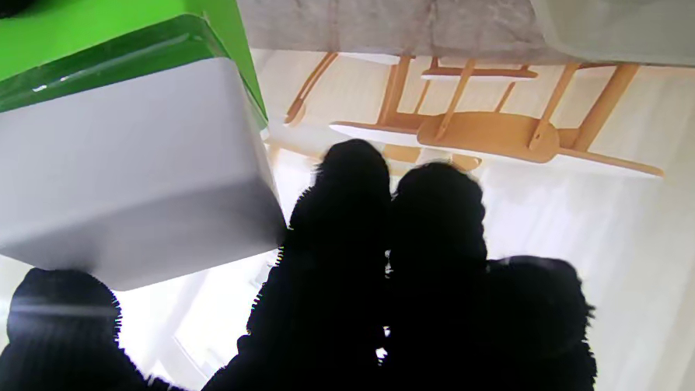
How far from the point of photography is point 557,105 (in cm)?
48.4

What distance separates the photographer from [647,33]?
0.34 meters

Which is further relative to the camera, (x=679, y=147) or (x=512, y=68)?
(x=512, y=68)

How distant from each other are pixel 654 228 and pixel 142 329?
2.405ft

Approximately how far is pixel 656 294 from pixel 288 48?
24.90 inches

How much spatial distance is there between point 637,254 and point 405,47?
380 millimetres

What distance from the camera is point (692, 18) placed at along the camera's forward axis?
329 mm

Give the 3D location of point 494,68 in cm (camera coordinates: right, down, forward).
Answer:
(18.3, -15.7, 55.2)

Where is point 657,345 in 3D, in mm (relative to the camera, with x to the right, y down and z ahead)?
(249, 121, 340)

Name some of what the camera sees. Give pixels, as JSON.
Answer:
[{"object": "white block", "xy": [123, 178]}]

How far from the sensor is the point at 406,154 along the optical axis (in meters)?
0.57

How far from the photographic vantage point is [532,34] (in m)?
0.46

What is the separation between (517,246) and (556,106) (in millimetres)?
168

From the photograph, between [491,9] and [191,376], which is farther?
[191,376]

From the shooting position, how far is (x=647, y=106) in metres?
0.43

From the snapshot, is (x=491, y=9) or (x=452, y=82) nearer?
(x=491, y=9)

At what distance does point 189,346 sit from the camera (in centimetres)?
63.0

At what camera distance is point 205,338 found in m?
0.62
